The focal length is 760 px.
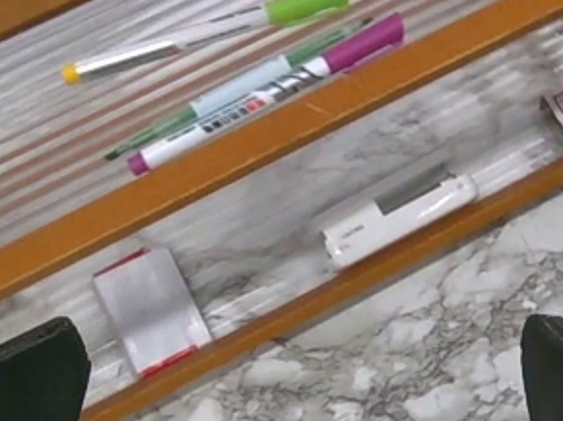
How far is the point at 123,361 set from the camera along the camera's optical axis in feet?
1.567

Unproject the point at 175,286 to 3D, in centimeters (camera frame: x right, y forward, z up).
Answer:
(-6.4, 47.4, -4.7)

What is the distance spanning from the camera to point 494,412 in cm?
44.0

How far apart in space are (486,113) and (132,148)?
264 millimetres

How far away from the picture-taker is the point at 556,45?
1.711 ft

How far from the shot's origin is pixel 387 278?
0.478m

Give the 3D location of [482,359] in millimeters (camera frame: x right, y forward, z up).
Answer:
(122, 452, -91)

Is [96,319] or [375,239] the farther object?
[96,319]

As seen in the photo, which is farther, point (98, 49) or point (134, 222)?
point (98, 49)

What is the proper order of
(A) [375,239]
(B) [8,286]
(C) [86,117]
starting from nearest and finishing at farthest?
1. (B) [8,286]
2. (C) [86,117]
3. (A) [375,239]

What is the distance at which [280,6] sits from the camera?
362 mm

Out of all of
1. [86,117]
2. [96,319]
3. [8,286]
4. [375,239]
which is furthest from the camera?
[96,319]

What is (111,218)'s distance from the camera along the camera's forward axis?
0.337m

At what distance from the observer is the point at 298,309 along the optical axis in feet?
1.463

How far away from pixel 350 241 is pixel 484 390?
12.0 cm

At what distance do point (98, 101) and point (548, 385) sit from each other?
28.0 cm

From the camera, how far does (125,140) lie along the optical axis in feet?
1.155

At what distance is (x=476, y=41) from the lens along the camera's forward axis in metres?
0.349

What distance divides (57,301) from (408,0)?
29.2 cm

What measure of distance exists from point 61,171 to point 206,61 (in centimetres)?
8.3

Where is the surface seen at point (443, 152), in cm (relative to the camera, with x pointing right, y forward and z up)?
(10.1, 47.0, 3.6)

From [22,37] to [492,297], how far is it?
0.303 metres

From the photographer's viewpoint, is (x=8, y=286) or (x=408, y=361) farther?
(x=408, y=361)
